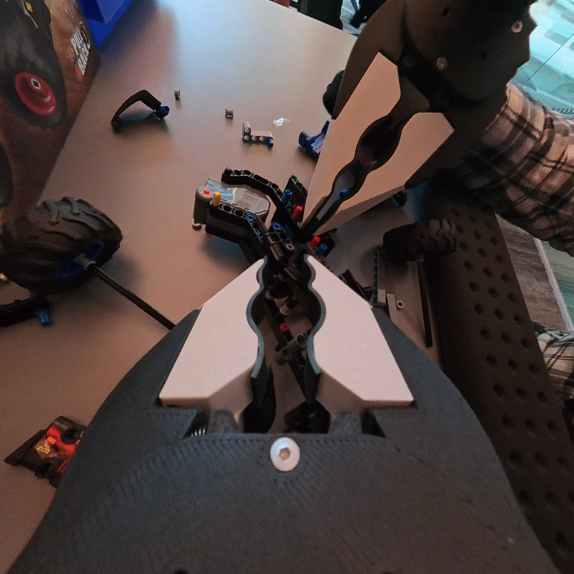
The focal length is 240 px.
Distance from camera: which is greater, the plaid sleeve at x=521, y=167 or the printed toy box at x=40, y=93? The plaid sleeve.
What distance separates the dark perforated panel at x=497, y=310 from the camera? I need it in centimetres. 21.7 cm.
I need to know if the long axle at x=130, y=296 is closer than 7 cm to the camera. Nope.
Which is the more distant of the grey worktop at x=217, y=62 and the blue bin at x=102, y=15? The grey worktop.
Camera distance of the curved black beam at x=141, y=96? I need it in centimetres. 20.5 cm.
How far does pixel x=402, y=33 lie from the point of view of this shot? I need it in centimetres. 13.2 cm.
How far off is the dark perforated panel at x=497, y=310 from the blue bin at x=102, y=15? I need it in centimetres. 43.8 cm.
